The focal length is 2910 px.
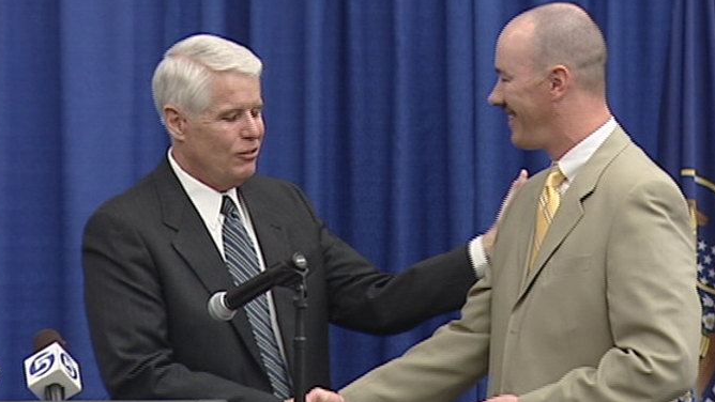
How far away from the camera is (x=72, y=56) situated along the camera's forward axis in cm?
864

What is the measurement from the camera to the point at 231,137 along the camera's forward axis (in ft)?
21.6

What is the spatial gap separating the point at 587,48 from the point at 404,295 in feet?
4.40

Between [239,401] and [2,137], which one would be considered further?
[2,137]

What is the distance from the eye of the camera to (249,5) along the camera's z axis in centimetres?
873

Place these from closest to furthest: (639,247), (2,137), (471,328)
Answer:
1. (639,247)
2. (471,328)
3. (2,137)

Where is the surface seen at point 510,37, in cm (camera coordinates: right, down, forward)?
(32, -34, 603)

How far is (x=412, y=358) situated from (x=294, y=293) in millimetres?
1221

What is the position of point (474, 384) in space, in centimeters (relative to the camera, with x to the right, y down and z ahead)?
(27, 42, 662)

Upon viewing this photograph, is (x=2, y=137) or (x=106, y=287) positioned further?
(x=2, y=137)

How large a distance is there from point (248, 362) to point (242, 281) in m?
0.19

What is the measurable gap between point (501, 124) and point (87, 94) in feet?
4.08

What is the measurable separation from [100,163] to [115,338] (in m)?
2.39

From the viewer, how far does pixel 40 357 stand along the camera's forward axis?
536cm

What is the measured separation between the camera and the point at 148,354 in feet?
20.8

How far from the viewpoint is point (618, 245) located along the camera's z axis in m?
5.56

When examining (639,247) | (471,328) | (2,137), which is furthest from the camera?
(2,137)

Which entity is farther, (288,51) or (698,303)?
(288,51)

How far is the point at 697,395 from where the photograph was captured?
8.45m

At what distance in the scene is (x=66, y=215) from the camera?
28.4 feet

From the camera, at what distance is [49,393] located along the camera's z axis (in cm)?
537

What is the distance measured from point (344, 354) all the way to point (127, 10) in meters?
1.23

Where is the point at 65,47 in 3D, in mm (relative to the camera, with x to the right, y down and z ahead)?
(-863, -454, 8617)
